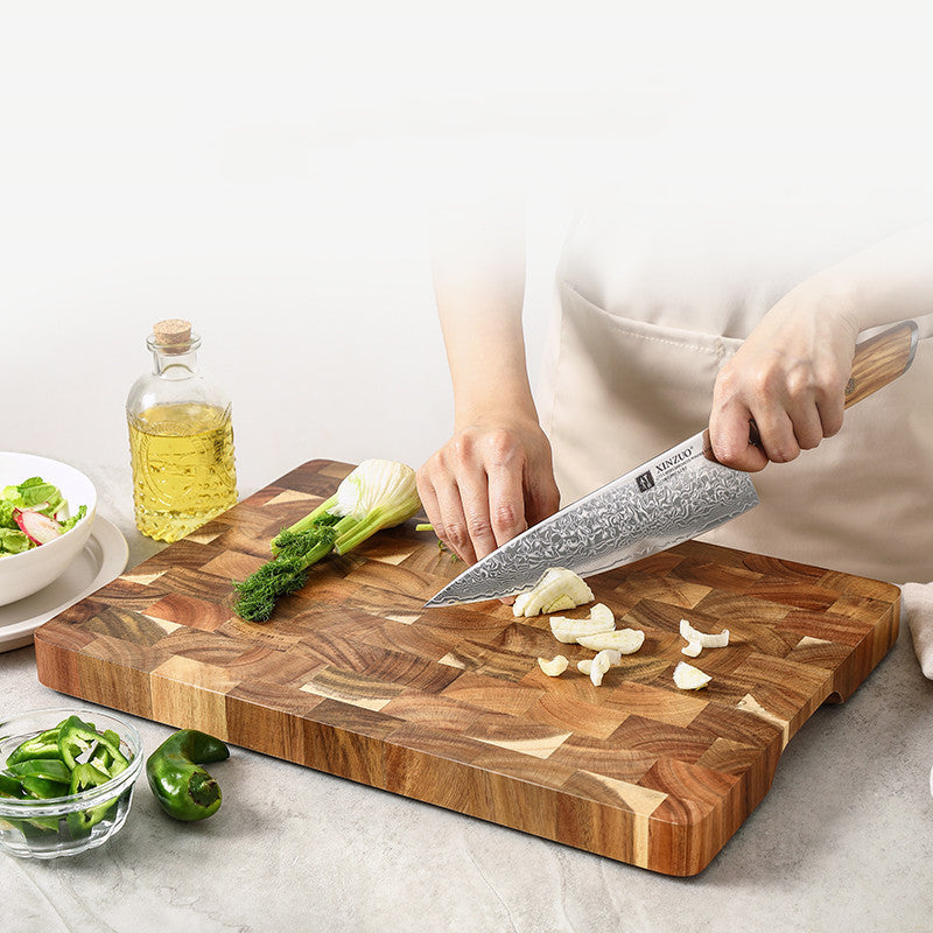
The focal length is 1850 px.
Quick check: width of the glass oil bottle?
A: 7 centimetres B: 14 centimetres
A
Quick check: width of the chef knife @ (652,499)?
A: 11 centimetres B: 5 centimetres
B
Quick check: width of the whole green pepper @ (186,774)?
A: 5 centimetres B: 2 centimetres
A
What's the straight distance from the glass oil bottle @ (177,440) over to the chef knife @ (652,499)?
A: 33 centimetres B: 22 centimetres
A
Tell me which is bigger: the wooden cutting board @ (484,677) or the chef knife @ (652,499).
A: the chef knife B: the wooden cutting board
B
